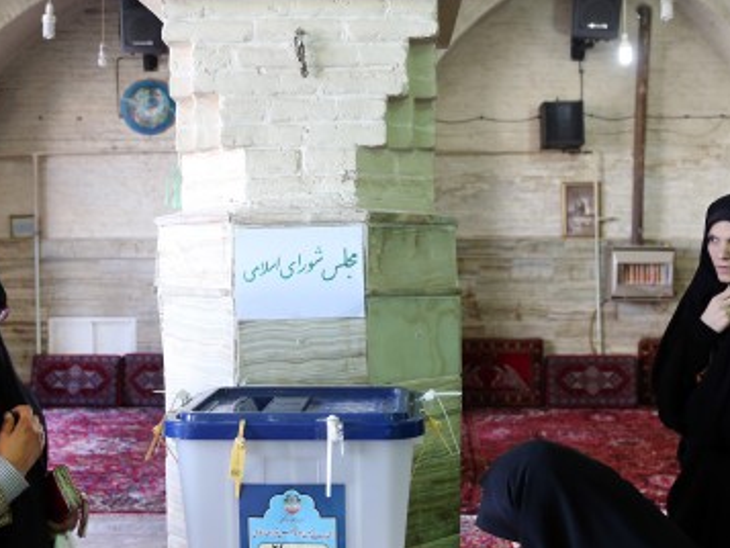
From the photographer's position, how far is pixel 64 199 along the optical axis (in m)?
10.1

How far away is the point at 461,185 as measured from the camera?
9.75 m

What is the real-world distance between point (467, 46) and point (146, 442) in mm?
5342

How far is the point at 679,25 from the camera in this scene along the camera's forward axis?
971 cm

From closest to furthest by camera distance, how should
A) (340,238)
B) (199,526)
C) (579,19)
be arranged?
(199,526) < (340,238) < (579,19)

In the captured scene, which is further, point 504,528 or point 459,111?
point 459,111

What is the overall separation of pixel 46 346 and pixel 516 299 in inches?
211

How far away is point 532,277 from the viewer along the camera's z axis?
9.70 m

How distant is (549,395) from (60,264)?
5663mm

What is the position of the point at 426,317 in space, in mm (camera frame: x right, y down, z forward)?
(166, 119, 2383)

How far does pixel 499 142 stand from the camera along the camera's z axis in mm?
9731

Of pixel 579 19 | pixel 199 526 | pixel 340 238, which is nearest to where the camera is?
pixel 199 526

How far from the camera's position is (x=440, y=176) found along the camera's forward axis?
9.78 m

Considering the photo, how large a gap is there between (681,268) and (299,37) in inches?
327

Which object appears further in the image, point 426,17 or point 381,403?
point 426,17

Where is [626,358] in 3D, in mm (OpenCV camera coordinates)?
(2808, 910, 9390)

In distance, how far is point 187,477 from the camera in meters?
1.74

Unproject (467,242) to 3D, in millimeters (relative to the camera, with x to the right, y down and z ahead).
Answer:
(1127, -348, 9685)

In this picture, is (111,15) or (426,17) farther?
(111,15)

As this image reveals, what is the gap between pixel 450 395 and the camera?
2292 millimetres

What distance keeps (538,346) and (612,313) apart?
914 millimetres

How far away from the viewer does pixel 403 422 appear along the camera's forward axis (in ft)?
5.50

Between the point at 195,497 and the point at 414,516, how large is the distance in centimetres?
78
